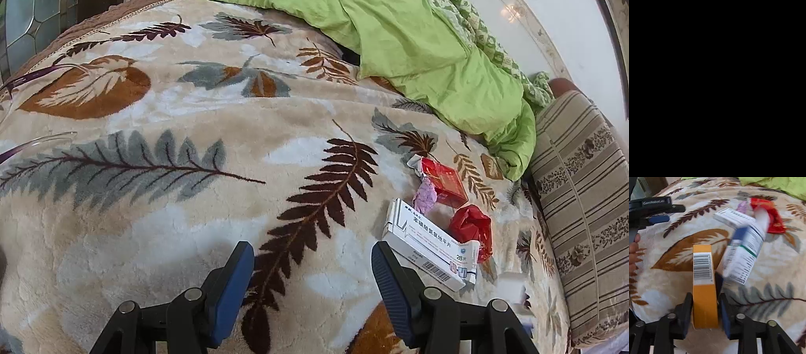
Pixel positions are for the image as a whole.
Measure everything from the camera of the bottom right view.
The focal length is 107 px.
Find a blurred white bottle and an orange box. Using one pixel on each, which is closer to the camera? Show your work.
Blurred white bottle: at (743, 255), depth ≈ 13.5 cm
Orange box: at (704, 286), depth ≈ 11.3 cm
Compare the depths: 11.3 < 13.5
Closer: orange box
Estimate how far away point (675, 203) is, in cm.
34.3
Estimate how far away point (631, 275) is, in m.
0.207
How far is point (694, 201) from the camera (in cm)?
31.7
